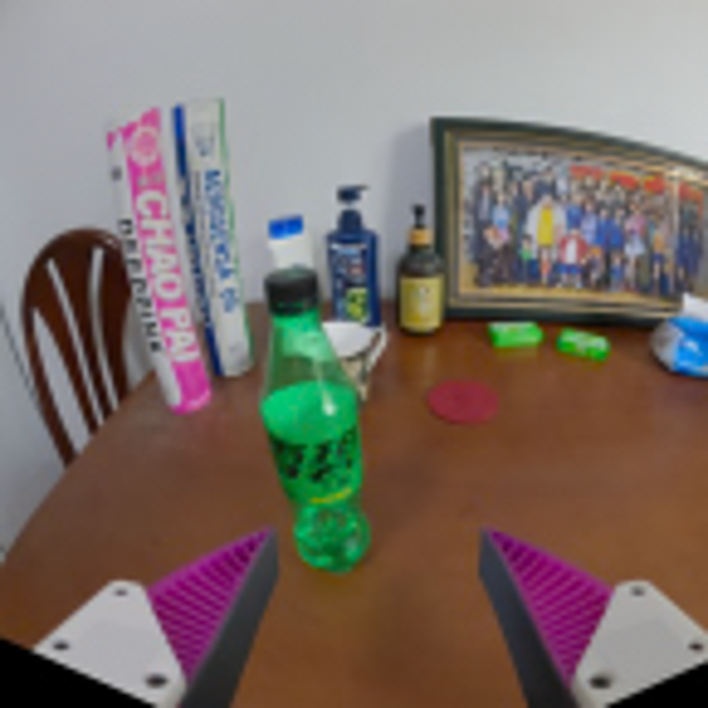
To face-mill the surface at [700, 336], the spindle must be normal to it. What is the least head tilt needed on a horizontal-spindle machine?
15°
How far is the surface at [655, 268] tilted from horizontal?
81°
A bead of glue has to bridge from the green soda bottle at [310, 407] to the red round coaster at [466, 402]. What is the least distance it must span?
0.210 m
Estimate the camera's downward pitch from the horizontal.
29°
